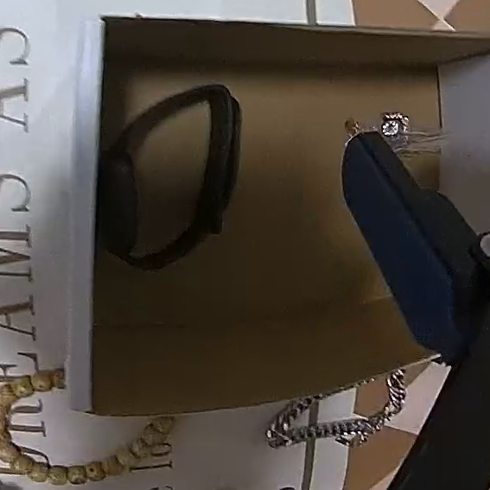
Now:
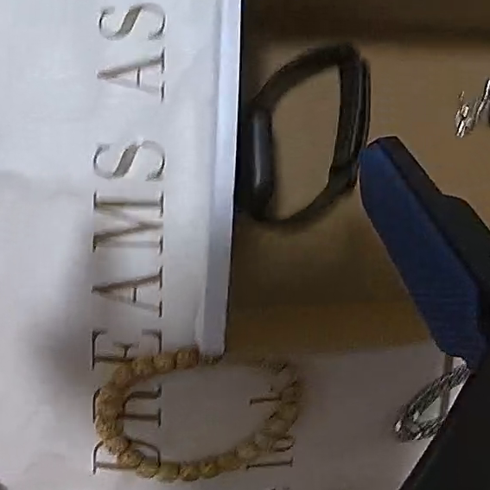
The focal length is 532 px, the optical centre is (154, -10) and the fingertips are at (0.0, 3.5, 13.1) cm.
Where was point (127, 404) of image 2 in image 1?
[11, 417]
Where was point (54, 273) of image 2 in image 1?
out of view
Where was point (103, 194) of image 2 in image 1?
out of view
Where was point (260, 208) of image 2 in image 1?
[123, 245]
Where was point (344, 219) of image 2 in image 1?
[205, 259]
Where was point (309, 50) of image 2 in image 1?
[179, 91]
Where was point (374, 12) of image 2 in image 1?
[251, 54]
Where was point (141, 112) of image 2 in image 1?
[4, 143]
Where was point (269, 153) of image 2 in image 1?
[132, 193]
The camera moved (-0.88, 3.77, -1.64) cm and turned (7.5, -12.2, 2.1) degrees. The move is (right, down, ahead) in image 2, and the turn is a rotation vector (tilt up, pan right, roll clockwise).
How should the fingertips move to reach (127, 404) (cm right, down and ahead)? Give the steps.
In image 1: (11, 417)
Lens distortion: too large to triangulate
Depth by eye ≈ 16.4 cm
Right of the camera ≈ -1.1 cm
Down from the camera ≈ 16.4 cm
From the fingertips = (right, down, depth) - fingertips = (-1.1, 16.4, 16.4) - (0.0, 3.5, 13.1) = (-1.1, 12.9, 3.3) cm
If I closed now, would that point be between the fingertips? no
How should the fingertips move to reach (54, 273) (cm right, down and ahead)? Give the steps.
In image 1: out of view, so can't triangulate
Depth by eye ≈ 18.7 cm
Right of the camera ≈ -3.9 cm
Down from the camera ≈ 11.2 cm
From the fingertips = (right, down, depth) - fingertips = (-3.9, 11.2, 18.7) - (0.0, 3.5, 13.1) = (-3.9, 7.7, 5.6) cm
If I closed now, would that point be between the fingertips? no
